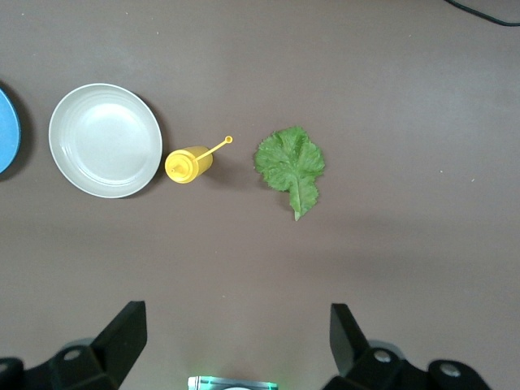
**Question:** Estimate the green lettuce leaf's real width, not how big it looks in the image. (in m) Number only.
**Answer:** 0.111

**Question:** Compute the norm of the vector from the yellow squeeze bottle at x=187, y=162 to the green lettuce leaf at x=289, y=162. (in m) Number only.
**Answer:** 0.207

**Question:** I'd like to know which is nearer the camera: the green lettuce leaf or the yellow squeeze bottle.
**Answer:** yellow squeeze bottle

